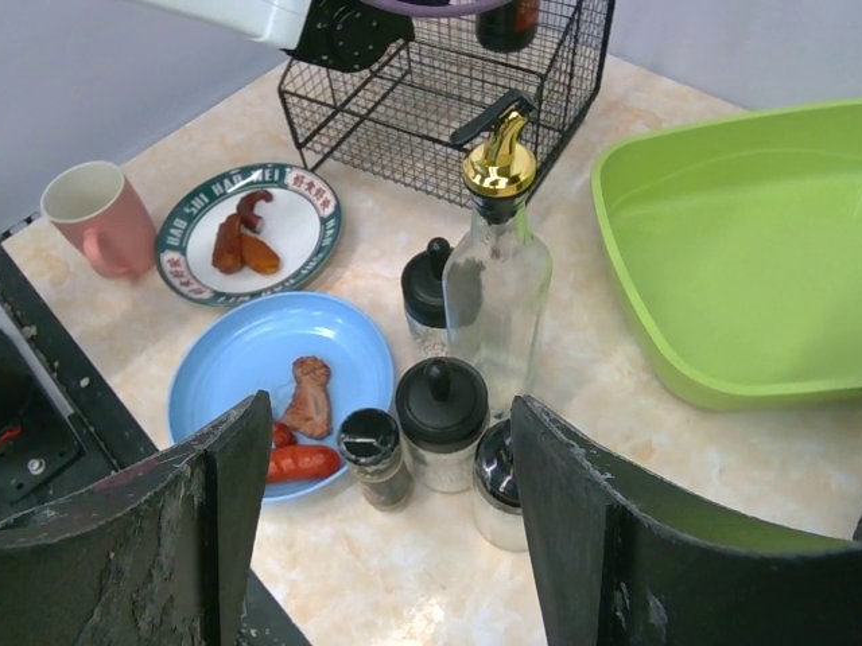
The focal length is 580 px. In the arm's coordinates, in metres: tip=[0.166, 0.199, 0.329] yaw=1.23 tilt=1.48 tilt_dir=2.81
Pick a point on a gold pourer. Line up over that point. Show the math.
Gold pourer: at (499, 167)
Spot straight below the gripper: (444, 615)
Offset right in the image ≈ 0.043 m
Offset up in the image ≈ 0.151 m
Image right, in the arm's axes = (cos(yaw), sin(yaw)) = (cos(1.23), sin(1.23)) = (0.334, 0.942)
Image up, in the arm's axes = (-sin(yaw), cos(yaw)) = (-0.942, 0.334)
Move = offset right · image right + offset up · image up = 0.043 · (0.334, 0.942) + 0.151 · (-0.942, 0.334) = (-0.128, 0.091) m
New position = tip + move = (0.166, 0.199) + (-0.128, 0.091) = (0.038, 0.290) m
Length of the move = √((-0.128)² + 0.091²) = 0.157 m
Lined up before moving (within 0.02 m)? 0.157 ≥ 0.02, so no
